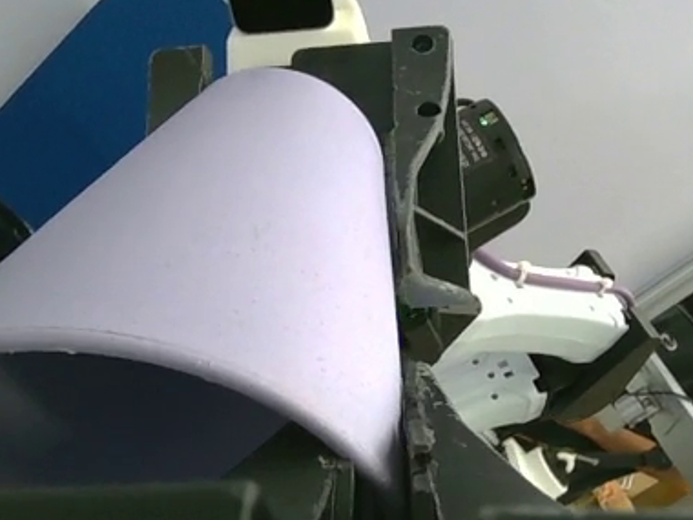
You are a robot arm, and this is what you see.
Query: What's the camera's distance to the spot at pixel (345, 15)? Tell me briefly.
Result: It's about 293 mm away.
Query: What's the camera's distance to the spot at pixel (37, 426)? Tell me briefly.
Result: It's about 131 mm away.
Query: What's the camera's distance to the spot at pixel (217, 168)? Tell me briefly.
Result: It's about 130 mm away.
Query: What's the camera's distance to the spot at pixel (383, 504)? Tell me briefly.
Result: It's about 93 mm away.
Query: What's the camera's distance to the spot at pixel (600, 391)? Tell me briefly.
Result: It's about 562 mm away.
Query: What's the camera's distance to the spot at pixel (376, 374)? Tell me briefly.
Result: It's about 106 mm away.
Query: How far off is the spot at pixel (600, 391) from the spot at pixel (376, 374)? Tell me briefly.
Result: Straight line: 506 mm.
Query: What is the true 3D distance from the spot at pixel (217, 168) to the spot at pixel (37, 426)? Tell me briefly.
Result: It comes to 57 mm.
